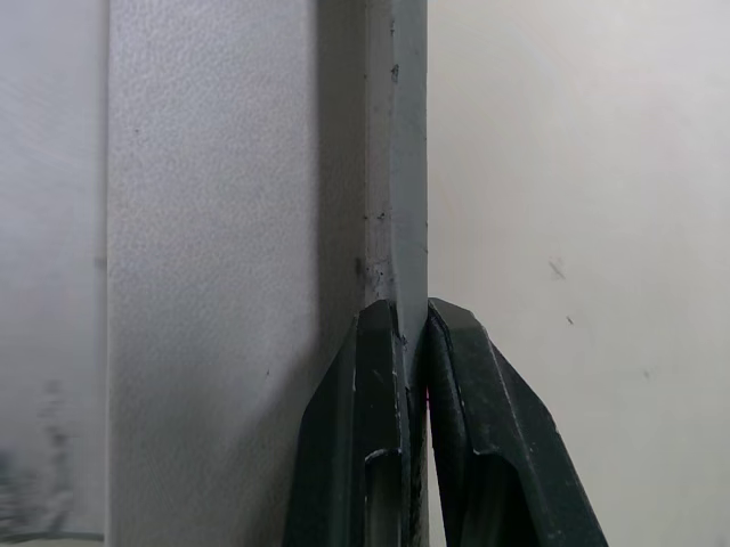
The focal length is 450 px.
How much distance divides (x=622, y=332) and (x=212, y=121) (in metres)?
0.11

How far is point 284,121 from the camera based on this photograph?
101mm

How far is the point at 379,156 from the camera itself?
9.2 centimetres

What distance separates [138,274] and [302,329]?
35 mm

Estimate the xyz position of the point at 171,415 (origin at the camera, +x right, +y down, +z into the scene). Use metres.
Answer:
(-0.038, 0.028, 0.088)

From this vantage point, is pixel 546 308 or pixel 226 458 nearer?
pixel 226 458

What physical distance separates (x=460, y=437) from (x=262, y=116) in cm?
7.7

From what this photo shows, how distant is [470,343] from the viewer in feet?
0.24

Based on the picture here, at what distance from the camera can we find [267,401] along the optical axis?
9.1 cm

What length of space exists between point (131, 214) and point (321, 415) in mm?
59

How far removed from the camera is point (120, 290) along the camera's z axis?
9.0cm

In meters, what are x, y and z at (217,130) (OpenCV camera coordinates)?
(-0.032, -0.031, 0.098)

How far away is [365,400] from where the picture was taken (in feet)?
0.21

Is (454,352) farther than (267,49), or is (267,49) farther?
(267,49)

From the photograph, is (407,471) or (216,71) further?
(216,71)

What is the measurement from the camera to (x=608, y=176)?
118 mm

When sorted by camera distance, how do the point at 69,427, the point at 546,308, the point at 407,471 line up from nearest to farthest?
the point at 407,471, the point at 69,427, the point at 546,308

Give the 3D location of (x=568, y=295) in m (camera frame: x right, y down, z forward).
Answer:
(0.052, 0.006, 0.116)

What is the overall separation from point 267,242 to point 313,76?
3.9cm

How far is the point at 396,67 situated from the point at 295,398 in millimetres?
68

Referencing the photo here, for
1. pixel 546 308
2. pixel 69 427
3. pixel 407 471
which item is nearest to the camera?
pixel 407 471

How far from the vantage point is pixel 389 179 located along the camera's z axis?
8.5 centimetres

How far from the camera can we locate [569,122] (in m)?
0.12
